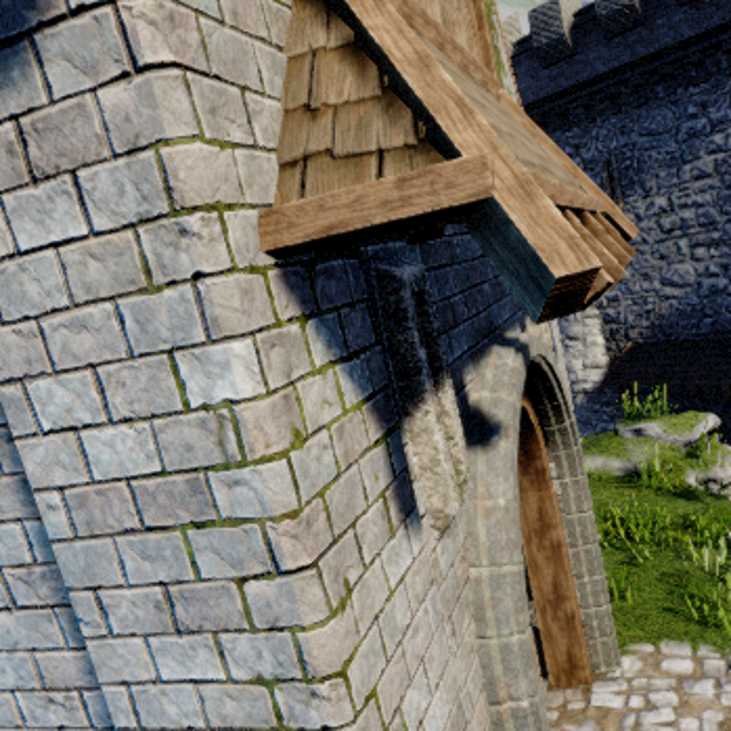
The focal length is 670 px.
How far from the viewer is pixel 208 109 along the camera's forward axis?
2.04 metres

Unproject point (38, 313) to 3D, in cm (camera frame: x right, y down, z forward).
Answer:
(-99, -16, 225)

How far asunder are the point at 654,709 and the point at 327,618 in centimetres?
553

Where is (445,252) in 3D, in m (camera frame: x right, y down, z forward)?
(0.52, -0.69, 4.15)

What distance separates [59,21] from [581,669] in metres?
6.99

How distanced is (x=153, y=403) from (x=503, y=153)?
130cm

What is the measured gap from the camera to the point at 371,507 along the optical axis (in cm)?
255

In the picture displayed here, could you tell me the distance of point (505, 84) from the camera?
6.96 metres

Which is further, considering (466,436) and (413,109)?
(466,436)

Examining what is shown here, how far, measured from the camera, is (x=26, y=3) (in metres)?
2.03

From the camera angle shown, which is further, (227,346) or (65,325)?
(65,325)

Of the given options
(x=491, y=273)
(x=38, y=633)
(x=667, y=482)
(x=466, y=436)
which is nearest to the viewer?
(x=38, y=633)

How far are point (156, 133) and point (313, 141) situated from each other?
0.53m

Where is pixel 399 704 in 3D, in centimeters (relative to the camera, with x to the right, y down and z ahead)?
(14, 128, 249)

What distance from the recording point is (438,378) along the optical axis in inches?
132

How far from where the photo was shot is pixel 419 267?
3298 mm

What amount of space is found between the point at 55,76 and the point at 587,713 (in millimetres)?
6772

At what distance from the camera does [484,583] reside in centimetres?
355

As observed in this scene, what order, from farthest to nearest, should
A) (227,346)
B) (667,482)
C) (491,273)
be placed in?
(667,482) → (491,273) → (227,346)

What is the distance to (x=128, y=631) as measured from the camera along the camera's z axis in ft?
7.93

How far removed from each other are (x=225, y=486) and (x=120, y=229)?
32.1 inches

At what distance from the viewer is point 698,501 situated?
10.3m

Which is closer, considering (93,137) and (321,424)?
(93,137)
